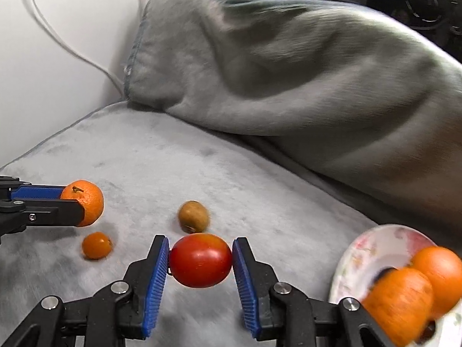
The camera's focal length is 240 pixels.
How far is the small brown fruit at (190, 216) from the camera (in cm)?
21.6
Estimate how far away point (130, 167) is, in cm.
27.7
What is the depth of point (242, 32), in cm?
19.9
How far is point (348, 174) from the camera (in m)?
0.212
